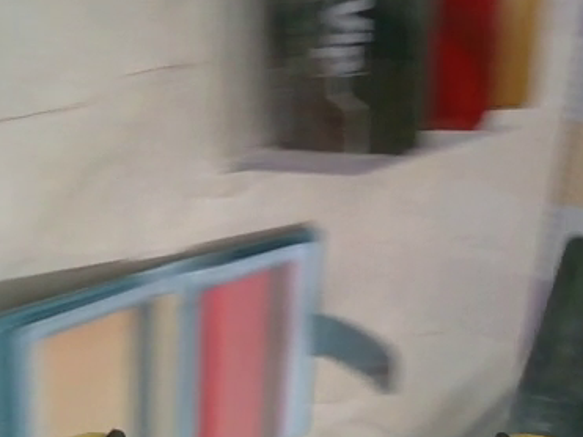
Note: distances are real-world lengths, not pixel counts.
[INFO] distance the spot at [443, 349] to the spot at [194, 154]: 11.6 in
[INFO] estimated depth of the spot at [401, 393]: 15.8 in
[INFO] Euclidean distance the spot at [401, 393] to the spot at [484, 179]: 6.3 in
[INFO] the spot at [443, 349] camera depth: 17.5 in
